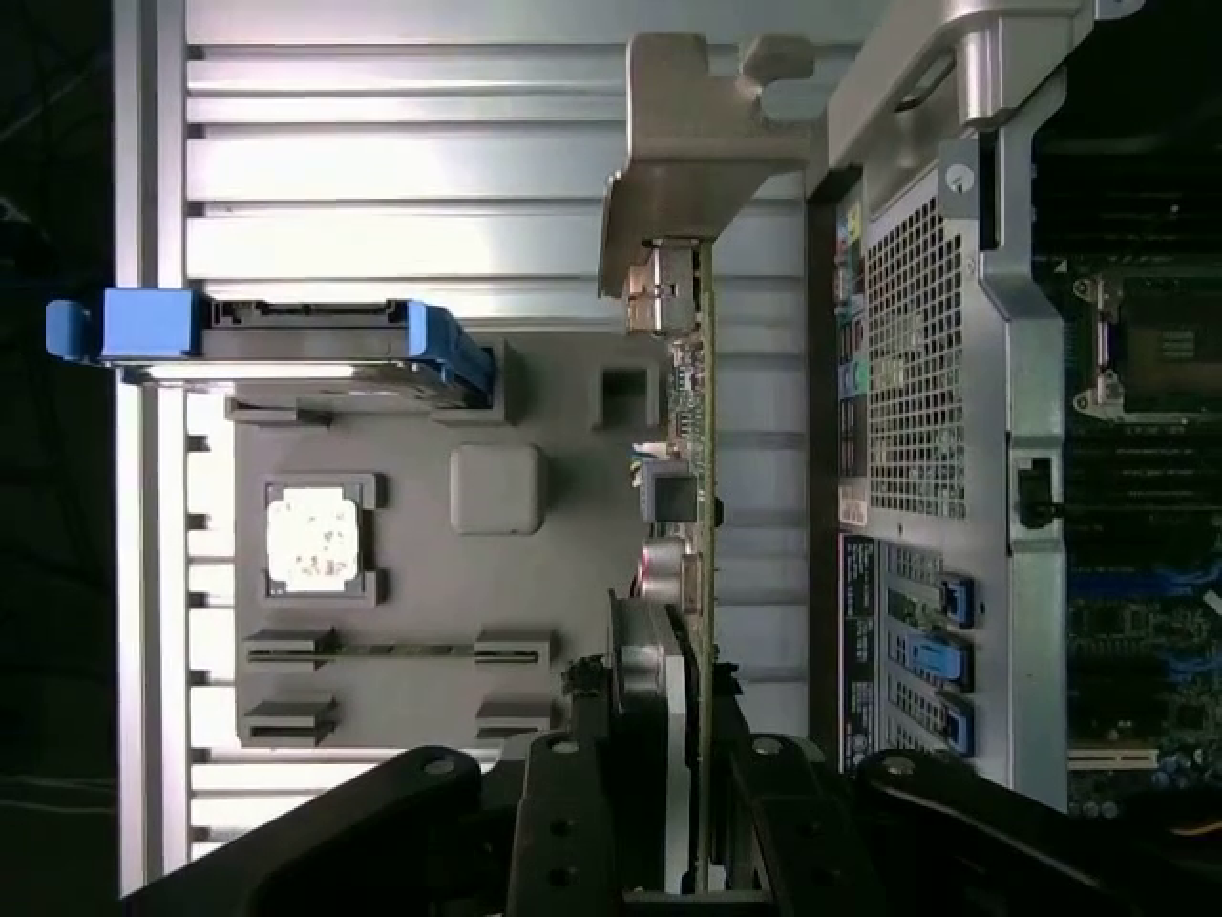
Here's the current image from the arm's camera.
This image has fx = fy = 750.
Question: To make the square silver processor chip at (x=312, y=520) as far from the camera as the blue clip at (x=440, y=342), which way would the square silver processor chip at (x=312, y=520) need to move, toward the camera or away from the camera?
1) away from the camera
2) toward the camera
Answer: 2

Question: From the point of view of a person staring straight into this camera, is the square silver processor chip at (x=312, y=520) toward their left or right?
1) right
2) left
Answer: 1

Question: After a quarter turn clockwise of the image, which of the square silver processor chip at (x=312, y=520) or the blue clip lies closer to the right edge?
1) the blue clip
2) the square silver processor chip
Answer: 1

